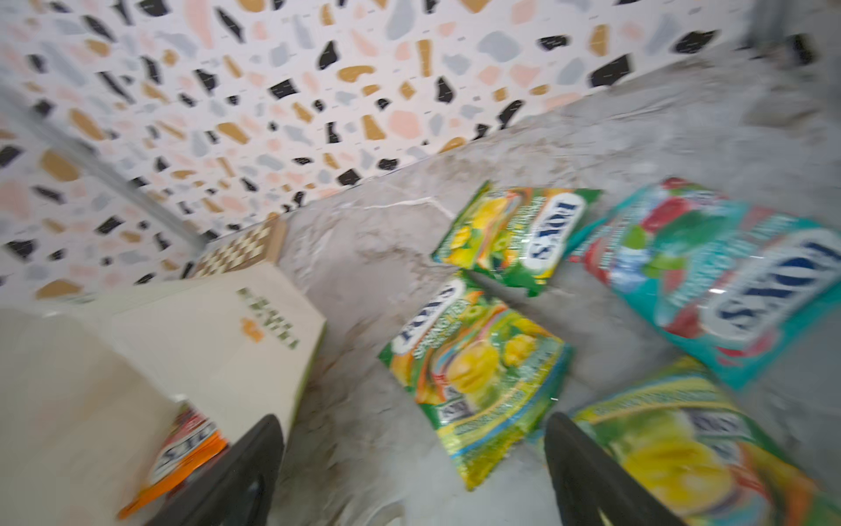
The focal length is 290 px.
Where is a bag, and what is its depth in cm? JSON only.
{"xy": [722, 269], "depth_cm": 20.5}
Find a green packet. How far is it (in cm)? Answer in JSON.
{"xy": [509, 232], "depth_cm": 31.1}
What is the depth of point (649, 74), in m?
0.41
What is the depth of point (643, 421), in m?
0.18
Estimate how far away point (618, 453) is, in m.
0.18
